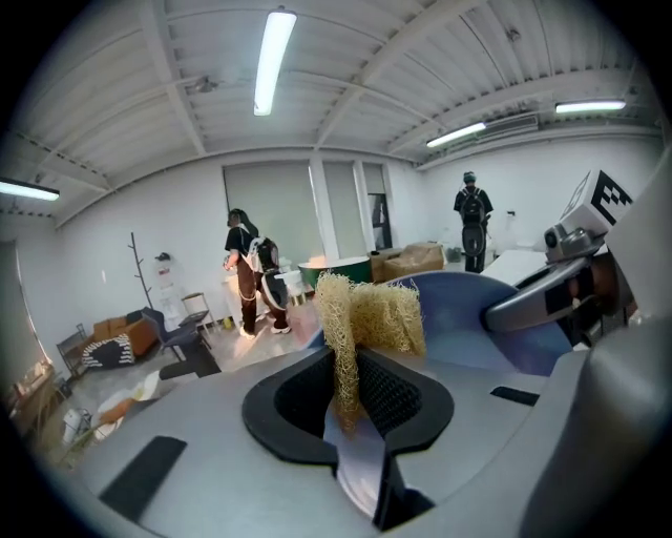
- The spot at pixel (400, 165) and the spot at pixel (246, 198): which one is nearer to the camera?
- the spot at pixel (246, 198)
- Of the two, the spot at pixel (310, 265) and the spot at pixel (385, 206), which is closest to the camera?
- the spot at pixel (310, 265)
- Please give distance of the spot at pixel (259, 160) from the spot at pixel (385, 206).
- 2.9 m
- What's the camera depth reading for the spot at pixel (259, 160)?
- 2.3 m
- At what distance from the camera does the spot at pixel (350, 131) appear?
- 2.4 m
- Tell me the distance from the camera to the spot at pixel (317, 190).
- 2.8 m
